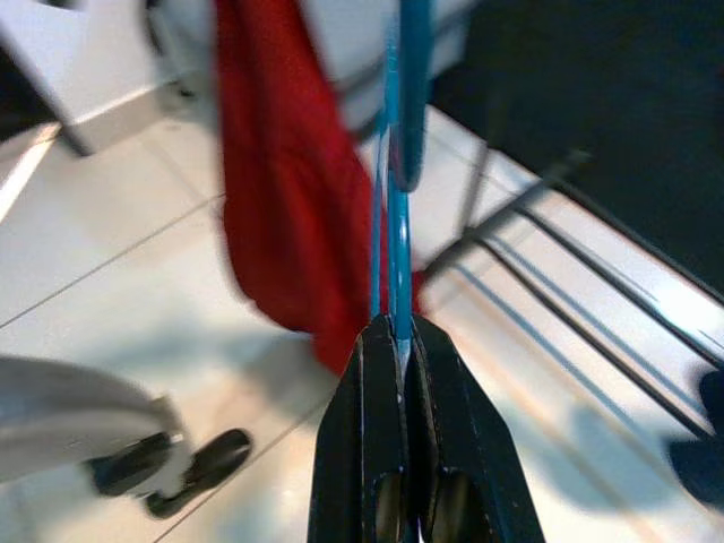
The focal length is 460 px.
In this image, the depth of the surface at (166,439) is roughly 0.529 metres.
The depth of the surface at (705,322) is 0.831 metres.
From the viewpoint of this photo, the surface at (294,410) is 0.804 metres away.
